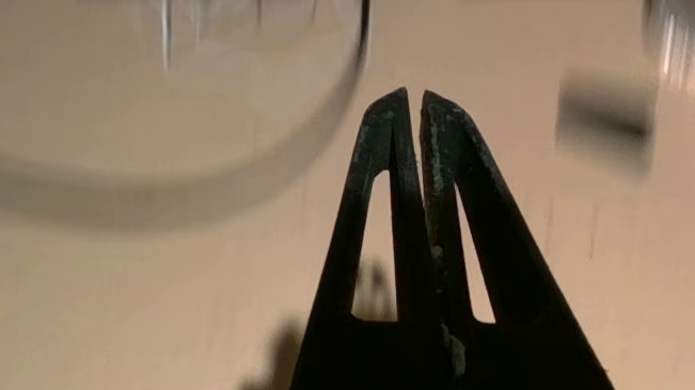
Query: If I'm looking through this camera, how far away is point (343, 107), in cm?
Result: 48.4 centimeters
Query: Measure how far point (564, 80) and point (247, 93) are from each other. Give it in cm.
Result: 22.6 centimeters
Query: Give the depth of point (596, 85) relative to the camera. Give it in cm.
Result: 48.8 centimeters
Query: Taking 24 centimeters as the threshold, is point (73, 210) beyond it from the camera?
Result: yes
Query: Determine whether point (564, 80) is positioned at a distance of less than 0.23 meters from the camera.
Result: no
